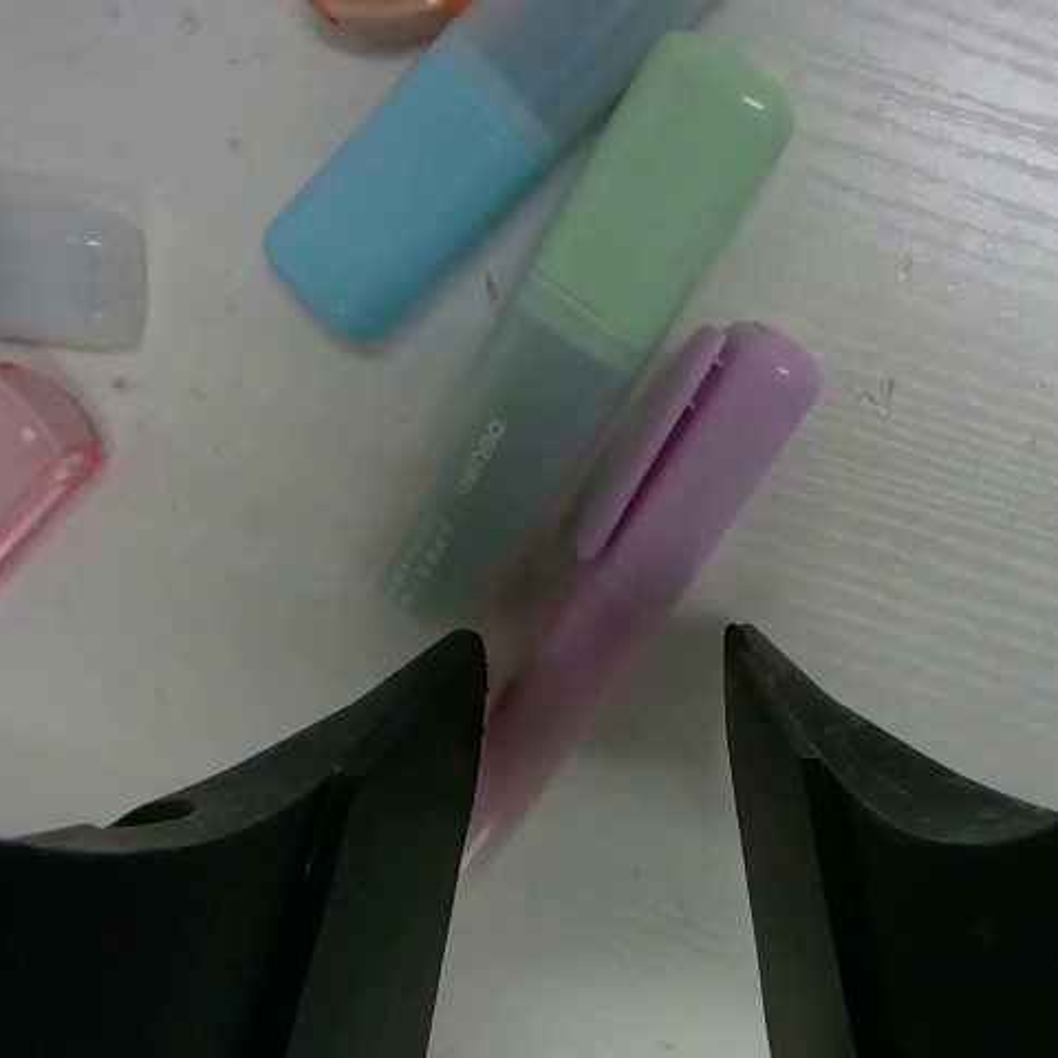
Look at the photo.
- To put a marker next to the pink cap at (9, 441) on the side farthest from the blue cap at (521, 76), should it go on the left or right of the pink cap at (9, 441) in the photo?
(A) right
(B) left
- B
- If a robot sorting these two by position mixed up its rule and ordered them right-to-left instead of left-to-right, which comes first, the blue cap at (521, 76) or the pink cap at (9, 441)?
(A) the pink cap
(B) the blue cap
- B
